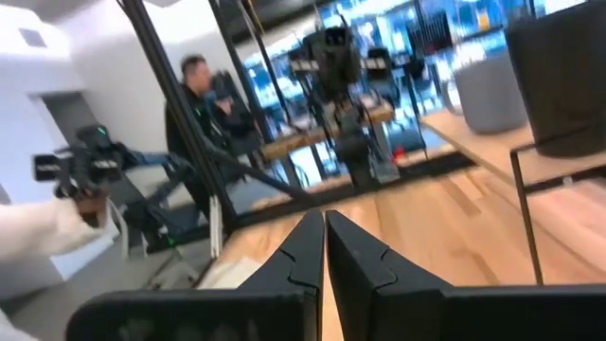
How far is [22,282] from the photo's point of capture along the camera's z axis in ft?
11.20

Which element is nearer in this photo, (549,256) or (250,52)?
(549,256)

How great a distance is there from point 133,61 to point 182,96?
3988 mm

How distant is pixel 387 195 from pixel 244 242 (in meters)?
0.34

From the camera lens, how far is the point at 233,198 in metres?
0.81

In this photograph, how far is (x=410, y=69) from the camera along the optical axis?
417.4 centimetres

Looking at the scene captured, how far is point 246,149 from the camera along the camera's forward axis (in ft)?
6.50

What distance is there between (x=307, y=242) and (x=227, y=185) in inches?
29.12

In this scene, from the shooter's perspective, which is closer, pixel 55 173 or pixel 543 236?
pixel 543 236

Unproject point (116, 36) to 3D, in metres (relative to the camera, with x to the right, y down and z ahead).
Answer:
(-2.374, -1.706, 3.935)

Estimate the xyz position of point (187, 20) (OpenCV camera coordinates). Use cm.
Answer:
(-147.6, -192.0, 395.8)

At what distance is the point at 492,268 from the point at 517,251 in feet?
0.15

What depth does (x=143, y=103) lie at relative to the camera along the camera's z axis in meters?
4.12

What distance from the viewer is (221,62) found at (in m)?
3.88

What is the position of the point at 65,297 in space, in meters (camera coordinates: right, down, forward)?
(-2.261, 1.239, 2.931)

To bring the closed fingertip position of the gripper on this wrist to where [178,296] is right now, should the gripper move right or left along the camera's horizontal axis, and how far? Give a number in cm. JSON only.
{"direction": "left", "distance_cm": 2.4}

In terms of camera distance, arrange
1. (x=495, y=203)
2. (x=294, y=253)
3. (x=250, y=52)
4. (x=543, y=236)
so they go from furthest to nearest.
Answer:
(x=250, y=52) > (x=495, y=203) > (x=543, y=236) > (x=294, y=253)

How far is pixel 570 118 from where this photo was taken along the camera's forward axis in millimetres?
271

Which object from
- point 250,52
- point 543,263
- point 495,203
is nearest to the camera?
point 543,263

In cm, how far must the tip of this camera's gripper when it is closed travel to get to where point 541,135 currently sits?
30.1

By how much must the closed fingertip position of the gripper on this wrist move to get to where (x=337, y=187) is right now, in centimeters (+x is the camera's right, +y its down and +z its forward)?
(8.3, 2.8, 68.6)

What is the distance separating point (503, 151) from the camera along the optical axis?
0.35m

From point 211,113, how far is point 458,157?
4.927ft

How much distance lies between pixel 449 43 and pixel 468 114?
4.29 m

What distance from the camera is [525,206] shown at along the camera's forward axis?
28.6 cm

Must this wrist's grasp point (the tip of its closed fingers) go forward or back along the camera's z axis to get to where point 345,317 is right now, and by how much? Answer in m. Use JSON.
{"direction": "back", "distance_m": 0.028}

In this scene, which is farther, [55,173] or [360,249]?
[55,173]
